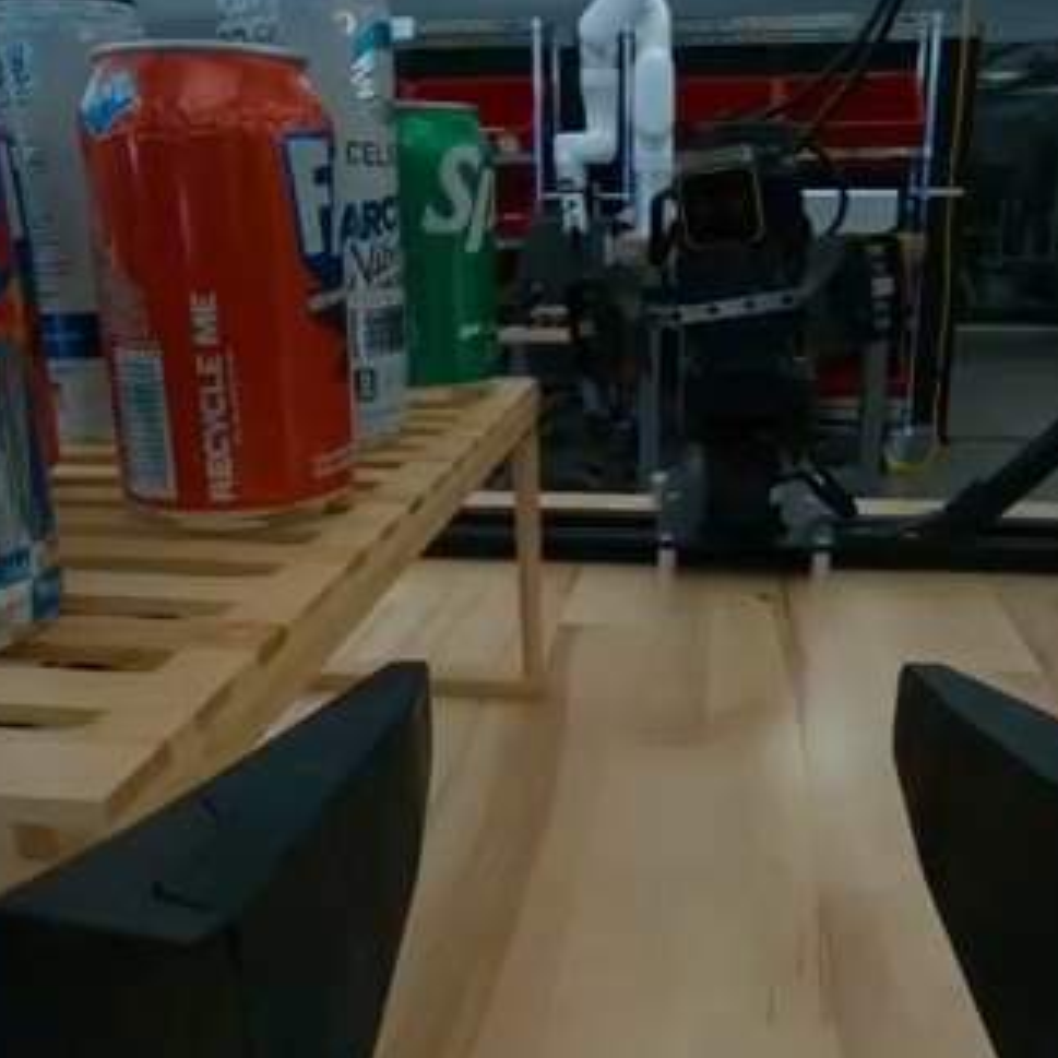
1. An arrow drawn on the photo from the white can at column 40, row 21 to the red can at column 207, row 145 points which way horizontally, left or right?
Right.
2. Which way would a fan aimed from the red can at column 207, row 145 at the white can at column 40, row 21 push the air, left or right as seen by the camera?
Left.
